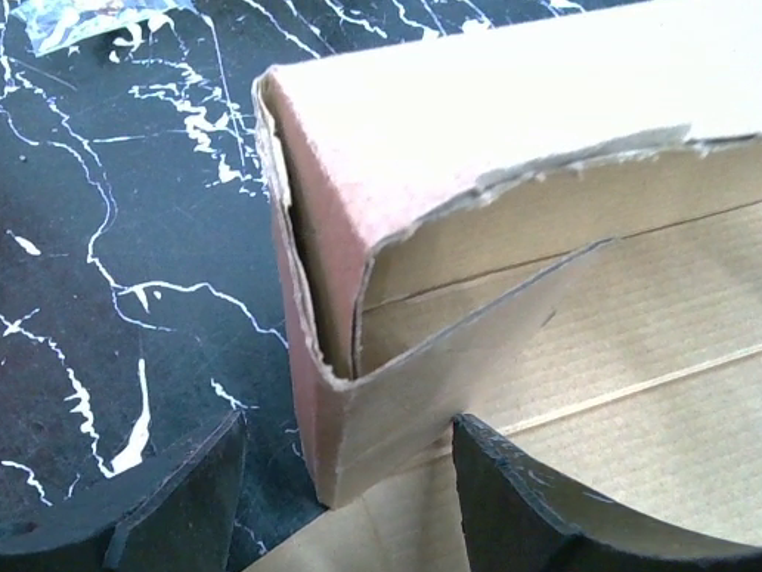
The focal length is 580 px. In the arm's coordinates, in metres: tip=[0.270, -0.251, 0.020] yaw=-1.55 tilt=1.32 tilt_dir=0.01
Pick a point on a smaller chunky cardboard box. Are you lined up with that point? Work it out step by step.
Smaller chunky cardboard box: at (431, 130)
Where the gripper would land if it went straight down: (346, 428)
Gap right in the image ≈ 0.008 m
Gap up in the image ≈ 0.015 m
Image right, in the arm's axes = (cos(yaw), sin(yaw)) = (cos(-1.55), sin(-1.55)) = (0.021, -1.000)
Image up, in the arm's axes = (-sin(yaw), cos(yaw)) = (1.000, 0.021)
Move = gap right × image right + gap up × image up = 0.008 × (0.021, -1.000) + 0.015 × (1.000, 0.021) = (0.015, -0.008) m
New position = tip + move = (0.270, -0.251) + (0.015, -0.008) = (0.285, -0.259) m
Length of the move = √(0.015² + (-0.008)²) = 0.017 m
Lined up (within 0.02 m)? 0.017 < 0.02, so yes
